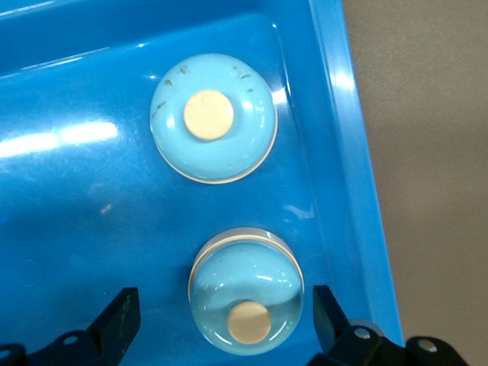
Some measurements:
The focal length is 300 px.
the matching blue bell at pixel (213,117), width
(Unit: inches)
Approximately 2.3 in.
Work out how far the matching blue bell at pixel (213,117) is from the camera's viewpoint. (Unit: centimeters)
Approximately 12.2 cm.
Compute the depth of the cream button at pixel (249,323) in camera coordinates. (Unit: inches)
Approximately 5.3 in.
